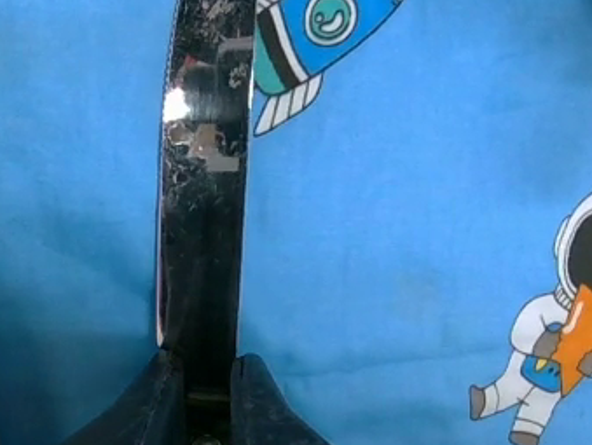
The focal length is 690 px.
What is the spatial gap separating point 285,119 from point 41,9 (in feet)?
0.17

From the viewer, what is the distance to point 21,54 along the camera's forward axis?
124 millimetres

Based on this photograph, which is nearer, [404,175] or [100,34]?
[100,34]

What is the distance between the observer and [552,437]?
0.659ft

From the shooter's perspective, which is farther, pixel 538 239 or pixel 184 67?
pixel 538 239

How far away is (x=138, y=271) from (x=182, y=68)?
0.136 feet

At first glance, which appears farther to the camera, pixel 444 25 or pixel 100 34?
pixel 444 25

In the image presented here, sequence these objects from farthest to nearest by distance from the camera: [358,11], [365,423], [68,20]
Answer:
[365,423]
[358,11]
[68,20]

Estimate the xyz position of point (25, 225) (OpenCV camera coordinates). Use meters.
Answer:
(-0.052, 0.001, 0.129)

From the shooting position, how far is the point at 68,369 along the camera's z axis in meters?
0.14

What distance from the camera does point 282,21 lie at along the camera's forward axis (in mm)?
144

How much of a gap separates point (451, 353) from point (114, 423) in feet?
0.34

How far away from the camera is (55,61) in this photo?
12.7cm

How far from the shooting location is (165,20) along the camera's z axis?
0.440 feet

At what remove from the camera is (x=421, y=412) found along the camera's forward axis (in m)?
0.18

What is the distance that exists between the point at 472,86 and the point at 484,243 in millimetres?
39

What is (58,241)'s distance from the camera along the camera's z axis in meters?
0.13

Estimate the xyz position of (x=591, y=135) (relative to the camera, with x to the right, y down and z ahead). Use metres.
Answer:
(0.075, -0.022, 0.185)

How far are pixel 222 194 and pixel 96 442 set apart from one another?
0.06 metres

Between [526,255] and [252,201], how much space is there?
0.08m

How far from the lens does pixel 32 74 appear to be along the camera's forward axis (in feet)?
0.41

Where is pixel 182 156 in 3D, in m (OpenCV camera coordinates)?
(-0.023, -0.013, 0.136)

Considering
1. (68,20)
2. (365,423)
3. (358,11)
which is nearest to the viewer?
(68,20)
